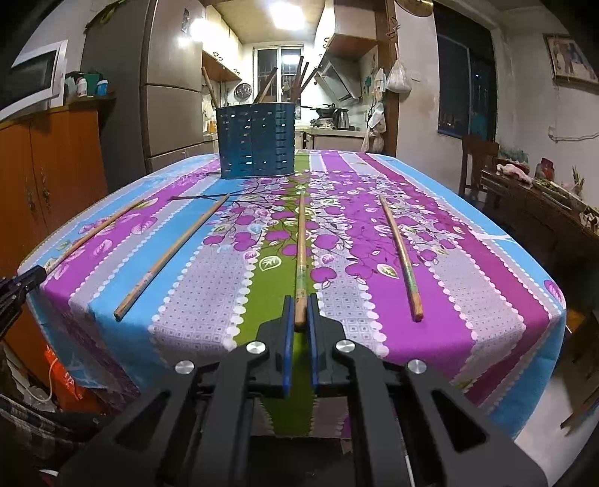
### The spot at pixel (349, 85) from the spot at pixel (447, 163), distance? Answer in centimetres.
roughly 129.6 centimetres

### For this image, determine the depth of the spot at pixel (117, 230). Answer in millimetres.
roughly 234 millimetres

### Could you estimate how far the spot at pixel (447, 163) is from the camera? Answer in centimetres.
roughly 149.5 centimetres

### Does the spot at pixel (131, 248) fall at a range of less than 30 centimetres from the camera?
yes

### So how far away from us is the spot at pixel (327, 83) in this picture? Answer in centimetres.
roughly 241.2 centimetres

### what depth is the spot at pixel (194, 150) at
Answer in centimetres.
roughly 117.7 centimetres

